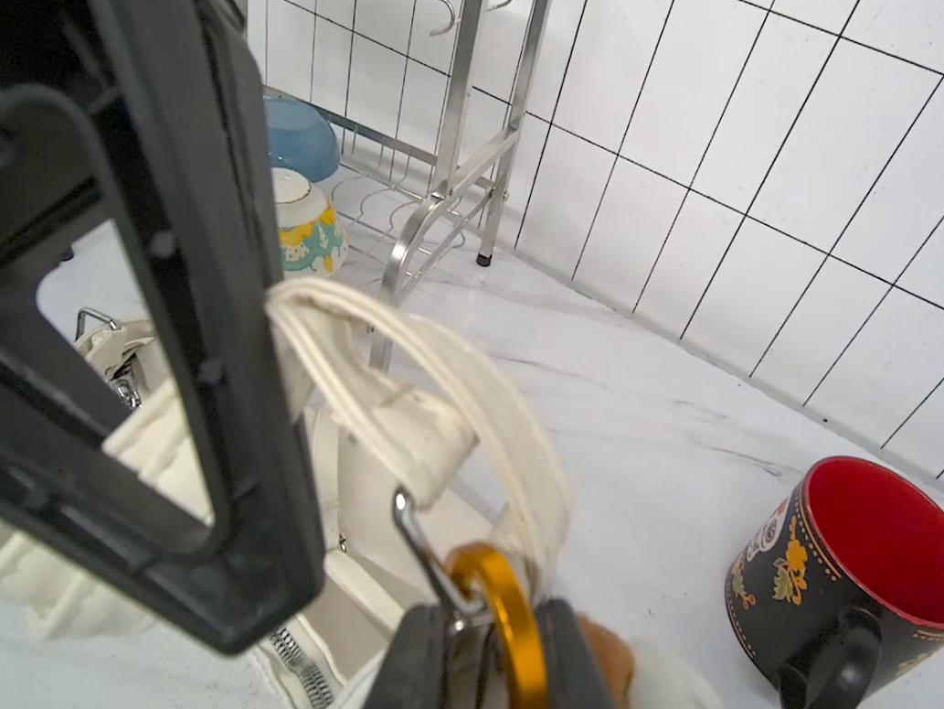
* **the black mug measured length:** 15 cm
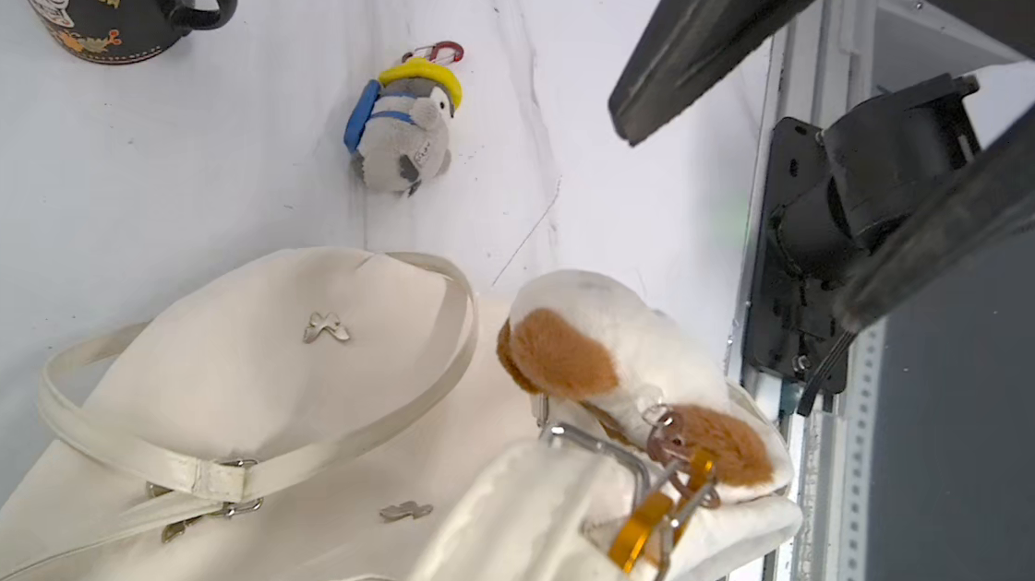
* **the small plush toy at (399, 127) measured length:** 9 cm
